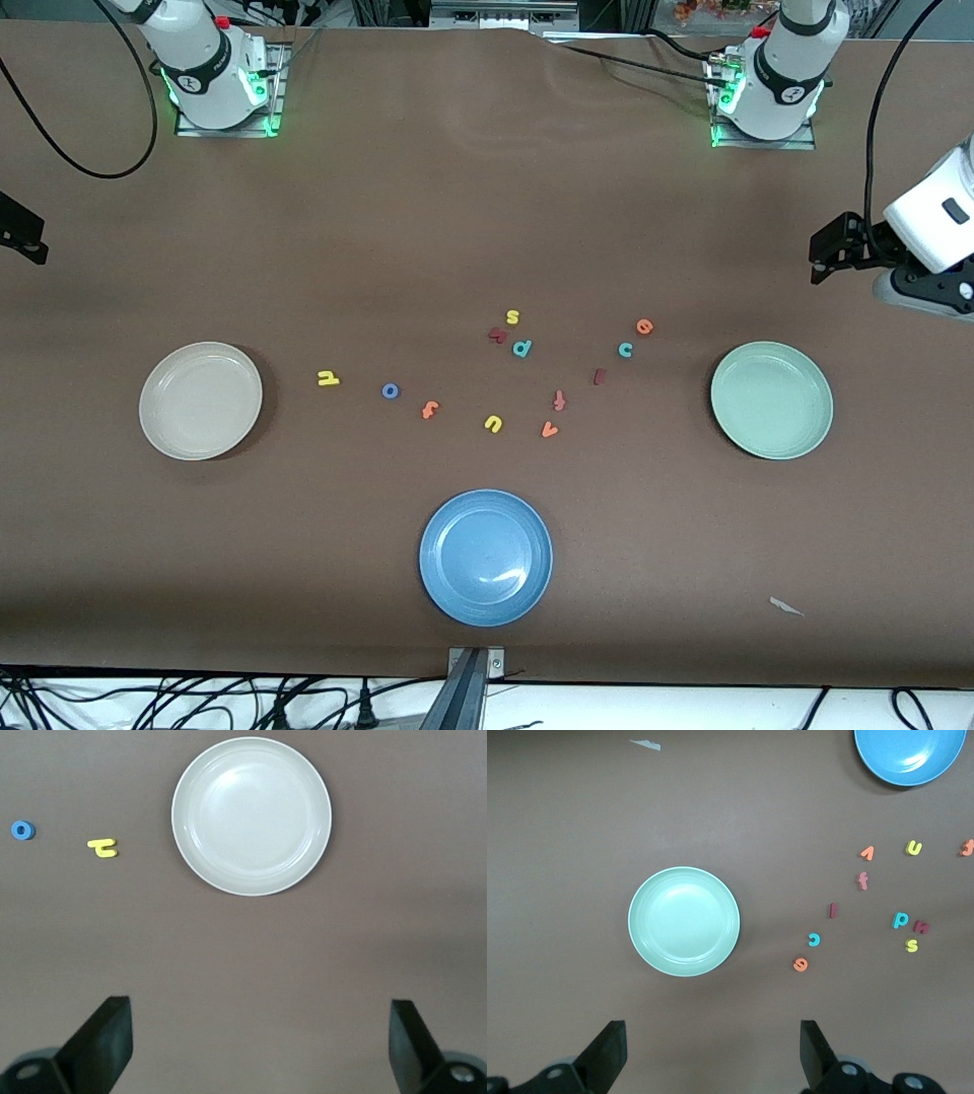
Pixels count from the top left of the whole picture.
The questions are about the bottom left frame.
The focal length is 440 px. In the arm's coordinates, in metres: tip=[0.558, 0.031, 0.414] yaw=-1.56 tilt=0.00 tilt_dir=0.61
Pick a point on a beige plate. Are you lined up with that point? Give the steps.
Beige plate: pixel (251, 816)
Spot straight below the gripper: (282, 860)
Gap right in the image ≈ -0.040 m
Gap up in the image ≈ 0.058 m
Image right, in the arm's axes = (cos(yaw), sin(yaw)) = (cos(-1.56), sin(-1.56)) = (0.011, -1.000)
Image up, in the arm's axes = (-sin(yaw), cos(yaw)) = (1.000, 0.011)
Move = gap right × image right + gap up × image up = -0.040 × (0.011, -1.000) + 0.058 × (1.000, 0.011) = (0.058, 0.041) m
Goal = tip + move = (0.558, 0.031) + (0.058, 0.041) = (0.616, 0.072) m
Length of the move = √(0.058² + 0.041²) = 0.071 m
Lined up (within 0.02 m)? 0.071 ≥ 0.02, so no
